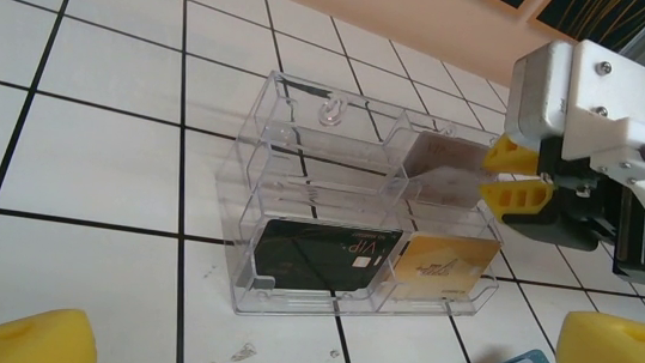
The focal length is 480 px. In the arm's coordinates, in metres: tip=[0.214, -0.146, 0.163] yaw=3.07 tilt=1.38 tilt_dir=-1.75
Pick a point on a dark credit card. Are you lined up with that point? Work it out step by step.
Dark credit card: at (306, 256)
Spot straight below the gripper: below the image
Gap right in the image ≈ 0.055 m
Gap up in the image ≈ 0.130 m
Image right, in the arm's axes = (cos(yaw), sin(yaw)) = (cos(3.07), sin(3.07)) = (-0.997, 0.072)
Image up, in the arm's axes = (-sin(yaw), cos(yaw)) = (-0.072, -0.997)
Move = gap right · image right + gap up · image up = 0.055 · (-0.997, 0.072) + 0.130 · (-0.072, -0.997) = (-0.064, -0.126) m
Goal = tip + move = (0.214, -0.146) + (-0.064, -0.126) = (0.150, -0.272) m
Distance to move = √((-0.064)² + (-0.126)²) = 0.141 m
Lined up (within 0.02 m)? 0.141 ≥ 0.02, so no
